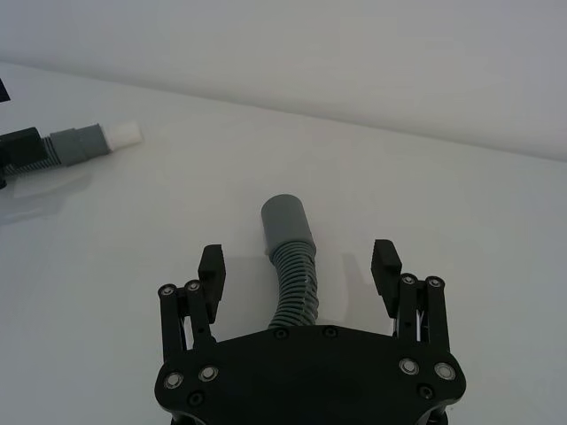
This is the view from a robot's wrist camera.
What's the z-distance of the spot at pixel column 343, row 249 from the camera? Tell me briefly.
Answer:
Approximately 242 mm.
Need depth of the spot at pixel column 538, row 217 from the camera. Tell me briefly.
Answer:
Its depth is about 261 mm.
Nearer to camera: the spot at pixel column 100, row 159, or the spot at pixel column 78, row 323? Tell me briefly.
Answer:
I'd say the spot at pixel column 78, row 323.
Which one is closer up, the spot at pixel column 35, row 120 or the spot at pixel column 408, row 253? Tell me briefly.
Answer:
I'd say the spot at pixel column 408, row 253.
